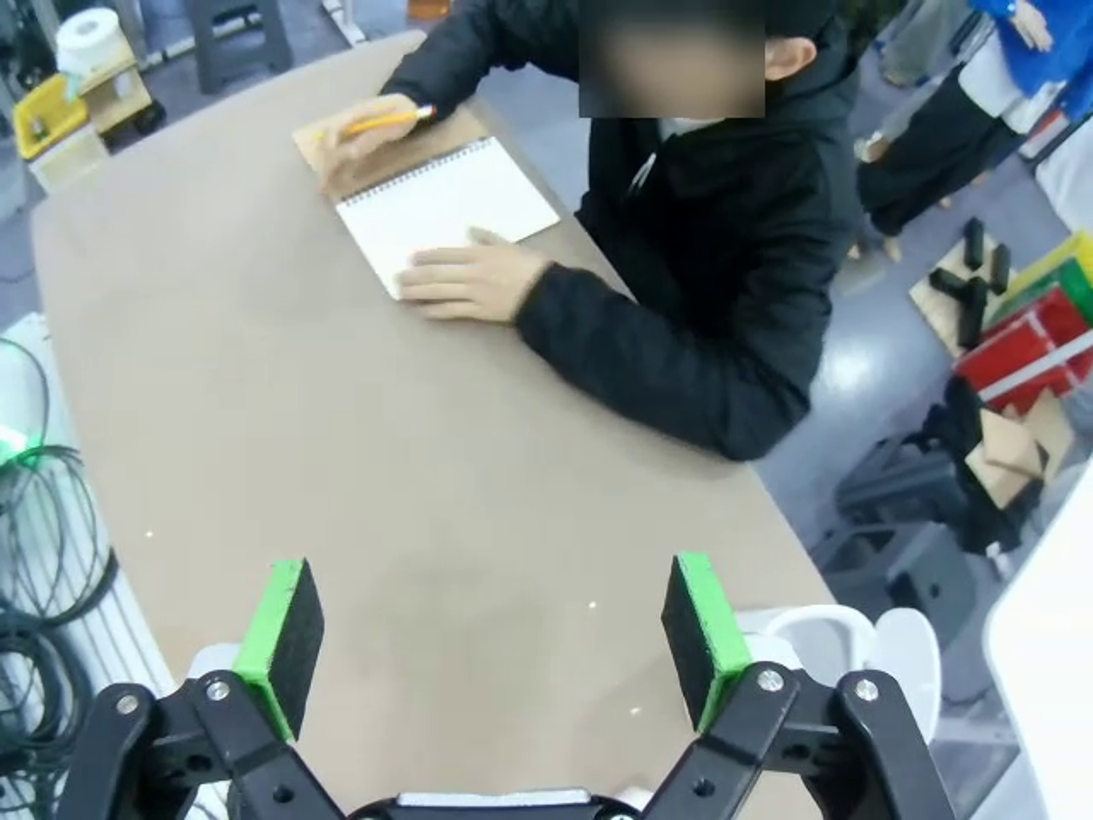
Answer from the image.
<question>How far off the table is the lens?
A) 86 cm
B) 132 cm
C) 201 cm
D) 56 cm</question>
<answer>D</answer>
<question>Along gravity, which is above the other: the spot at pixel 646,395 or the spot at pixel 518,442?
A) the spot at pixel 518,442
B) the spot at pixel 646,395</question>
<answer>B</answer>
